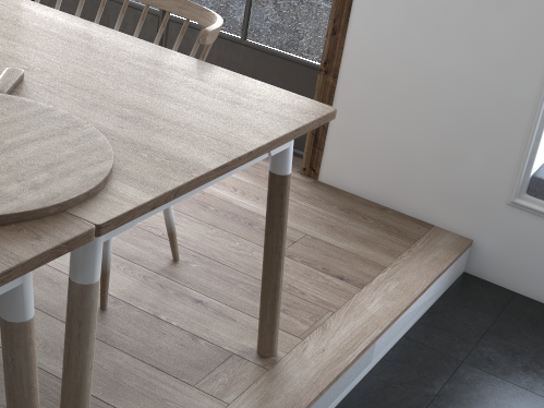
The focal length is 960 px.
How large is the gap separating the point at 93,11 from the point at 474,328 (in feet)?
7.51

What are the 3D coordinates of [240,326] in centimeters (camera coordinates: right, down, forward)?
(-9, 36, 286)

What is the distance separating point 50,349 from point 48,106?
79 centimetres

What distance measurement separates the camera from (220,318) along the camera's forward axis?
2.88 metres

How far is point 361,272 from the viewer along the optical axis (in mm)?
3269

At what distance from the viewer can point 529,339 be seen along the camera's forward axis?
3.31 m

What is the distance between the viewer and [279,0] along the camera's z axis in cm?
391

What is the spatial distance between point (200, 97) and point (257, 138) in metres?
0.25

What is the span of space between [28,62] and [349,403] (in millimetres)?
1317

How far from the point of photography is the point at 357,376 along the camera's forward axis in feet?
9.50

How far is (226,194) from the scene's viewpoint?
3654 mm

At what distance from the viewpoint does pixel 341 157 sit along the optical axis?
3.82 metres

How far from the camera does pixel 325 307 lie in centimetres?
303

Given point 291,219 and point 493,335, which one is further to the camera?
point 291,219

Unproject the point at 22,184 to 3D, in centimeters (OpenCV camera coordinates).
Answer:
(-45, -3, 176)

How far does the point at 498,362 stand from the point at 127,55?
5.14 ft

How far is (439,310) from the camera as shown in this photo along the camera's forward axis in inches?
134

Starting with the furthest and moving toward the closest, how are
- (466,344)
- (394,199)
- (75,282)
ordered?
(394,199) → (466,344) → (75,282)

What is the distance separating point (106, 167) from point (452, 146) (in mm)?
1953

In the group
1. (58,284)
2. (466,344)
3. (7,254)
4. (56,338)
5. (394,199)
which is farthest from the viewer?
(394,199)

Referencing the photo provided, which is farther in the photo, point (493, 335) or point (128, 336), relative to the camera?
point (493, 335)

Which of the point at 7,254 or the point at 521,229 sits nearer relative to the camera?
the point at 7,254

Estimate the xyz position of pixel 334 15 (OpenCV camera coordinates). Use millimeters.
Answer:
(233, -712, 3643)
